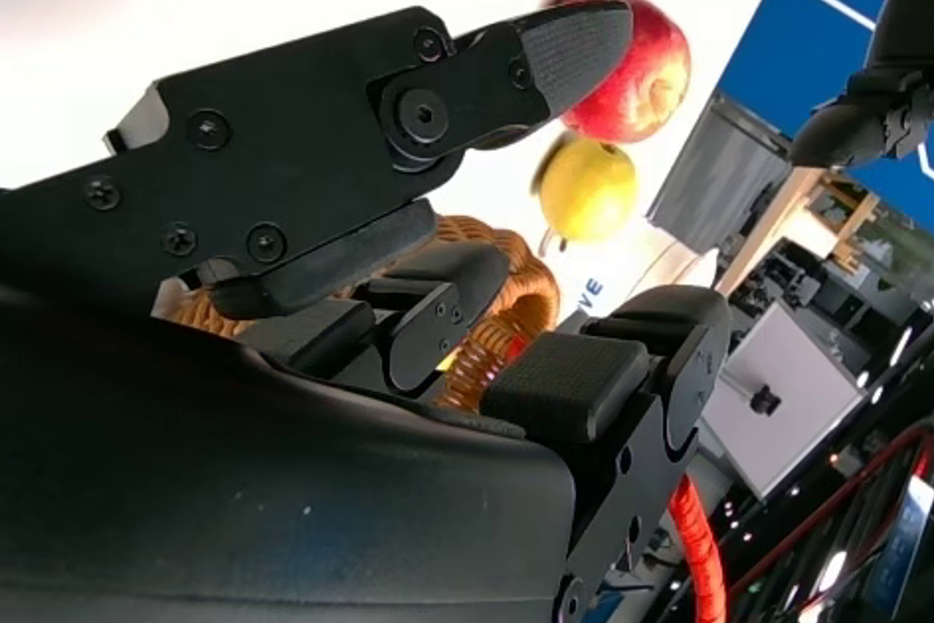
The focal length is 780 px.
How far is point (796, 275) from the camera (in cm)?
717.2
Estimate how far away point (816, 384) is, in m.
1.717
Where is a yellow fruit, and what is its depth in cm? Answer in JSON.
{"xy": [586, 192], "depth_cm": 46.3}
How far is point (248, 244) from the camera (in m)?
0.075
